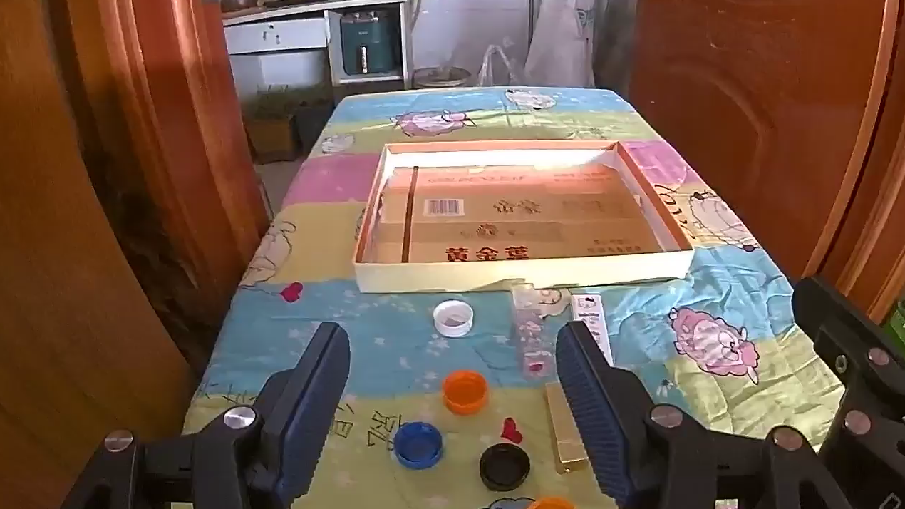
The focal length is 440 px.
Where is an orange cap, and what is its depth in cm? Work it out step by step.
Pixel: (464, 389)
Edge pixels: (442, 392), (487, 392)
Apparent size = 487 - 442 = 45 px
Actual size ≈ 3.0 cm
Distance from the camera = focal length * actual size / apparent size = 440 * 3.0 / 45 = 29.3 cm
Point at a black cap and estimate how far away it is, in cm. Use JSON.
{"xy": [504, 466], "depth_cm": 23.2}
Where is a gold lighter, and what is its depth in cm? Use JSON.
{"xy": [567, 443], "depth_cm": 24.3}
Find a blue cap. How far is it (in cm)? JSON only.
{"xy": [417, 440], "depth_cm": 24.9}
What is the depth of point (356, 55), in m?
1.854
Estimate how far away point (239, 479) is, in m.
0.057
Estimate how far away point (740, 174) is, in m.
0.756
